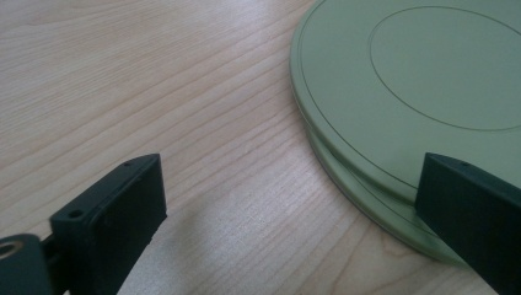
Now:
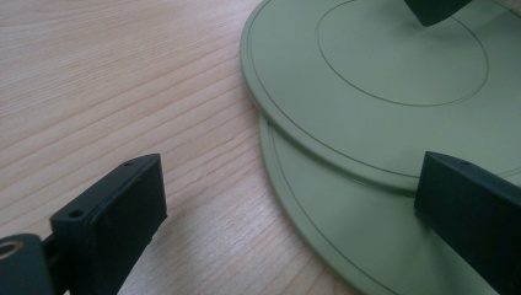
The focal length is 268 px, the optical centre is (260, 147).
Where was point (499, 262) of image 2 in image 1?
on the gripper
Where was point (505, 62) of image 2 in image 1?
out of view
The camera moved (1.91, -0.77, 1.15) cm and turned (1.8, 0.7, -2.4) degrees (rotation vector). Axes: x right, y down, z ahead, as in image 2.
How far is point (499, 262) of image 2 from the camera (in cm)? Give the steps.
Same point in image 1: it moves with the camera, so can't triangulate
Depth ≈ 6.2 cm
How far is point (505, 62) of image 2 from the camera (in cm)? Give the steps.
Same point in image 1: out of view, so can't triangulate
Depth ≈ 12.5 cm
